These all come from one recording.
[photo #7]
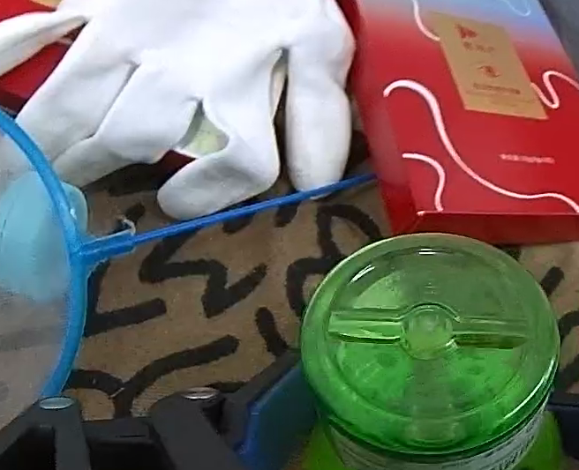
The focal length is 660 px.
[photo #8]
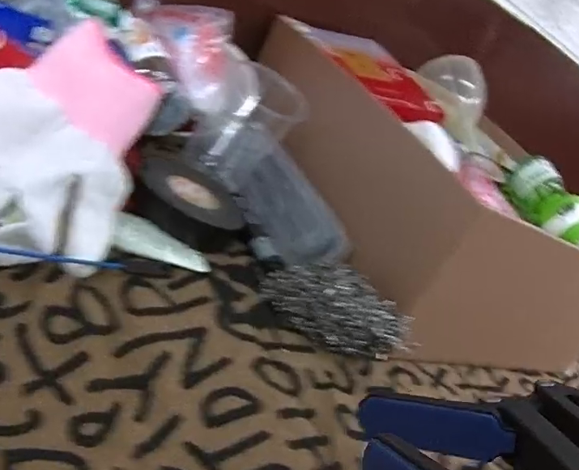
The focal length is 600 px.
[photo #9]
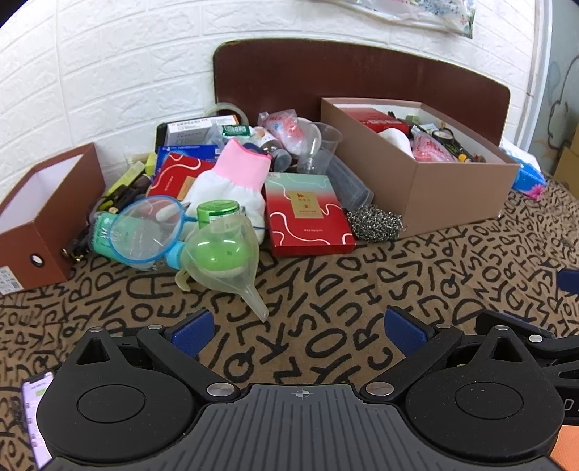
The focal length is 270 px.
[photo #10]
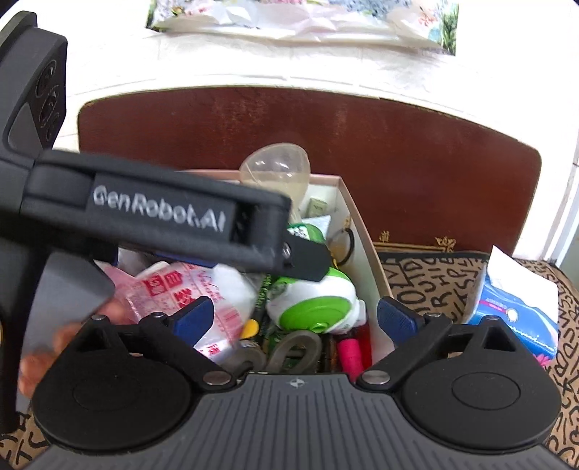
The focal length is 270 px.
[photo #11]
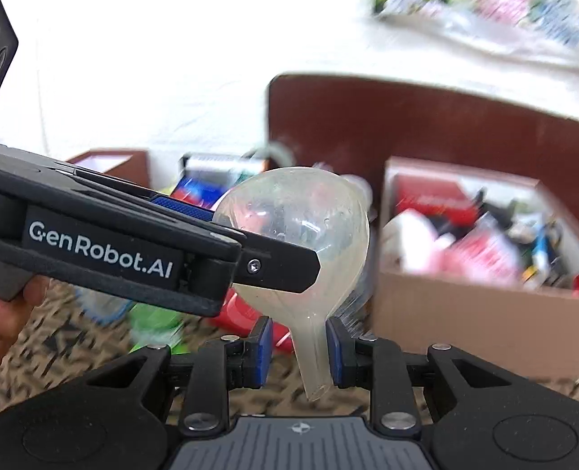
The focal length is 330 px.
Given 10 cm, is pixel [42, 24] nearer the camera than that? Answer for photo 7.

No.

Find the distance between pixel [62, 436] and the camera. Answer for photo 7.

Looking through the camera, pixel [62, 436] is about 9 cm away.

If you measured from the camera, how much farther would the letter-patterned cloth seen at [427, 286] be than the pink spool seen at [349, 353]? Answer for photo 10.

How much farther the letter-patterned cloth seen at [427, 286] is than the pink spool seen at [349, 353] from the camera: 16 cm.

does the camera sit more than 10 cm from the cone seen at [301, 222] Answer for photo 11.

Yes.

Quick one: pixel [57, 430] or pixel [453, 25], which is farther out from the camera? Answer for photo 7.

Of the two, pixel [453, 25] and pixel [57, 430], the farther is pixel [453, 25].

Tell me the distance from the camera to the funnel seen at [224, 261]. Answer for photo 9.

From the lens, the funnel seen at [224, 261] is about 25 cm away.

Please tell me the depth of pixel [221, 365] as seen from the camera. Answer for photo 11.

From the look of it, pixel [221, 365] is 8 cm from the camera.

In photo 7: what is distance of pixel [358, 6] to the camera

The z-distance from the camera to pixel [358, 6] is 23 cm.

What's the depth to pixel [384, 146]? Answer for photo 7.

Measured from the camera, pixel [384, 146] is 20 cm away.

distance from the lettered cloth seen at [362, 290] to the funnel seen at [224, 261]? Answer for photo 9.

The distance from the lettered cloth seen at [362, 290] to the funnel seen at [224, 261] is 15 cm.

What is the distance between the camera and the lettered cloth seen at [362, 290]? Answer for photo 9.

From the lens, the lettered cloth seen at [362, 290] is about 29 cm away.

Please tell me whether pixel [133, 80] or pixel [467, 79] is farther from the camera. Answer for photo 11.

Ranking pixel [133, 80] and pixel [467, 79] by depth, the farther comes out as pixel [133, 80].

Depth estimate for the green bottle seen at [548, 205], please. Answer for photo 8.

The green bottle seen at [548, 205] is at a depth of 48 cm.

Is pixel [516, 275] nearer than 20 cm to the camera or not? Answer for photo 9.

No.

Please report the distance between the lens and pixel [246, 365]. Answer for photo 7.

The estimated depth of pixel [246, 365] from the camera is 18 cm.

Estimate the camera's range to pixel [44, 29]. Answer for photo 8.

The depth of pixel [44, 29] is 34 cm.

